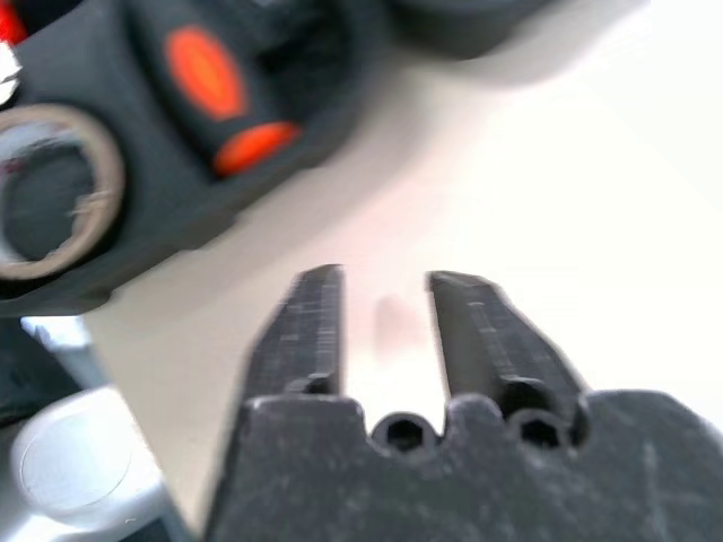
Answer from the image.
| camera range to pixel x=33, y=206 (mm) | 133 |
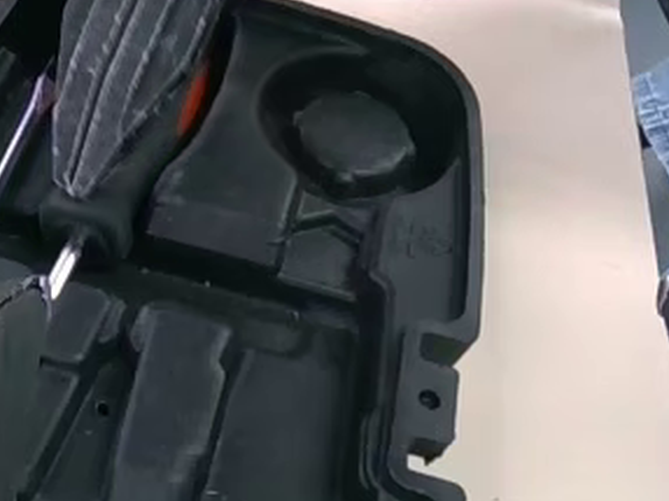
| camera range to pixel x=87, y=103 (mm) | 217 |
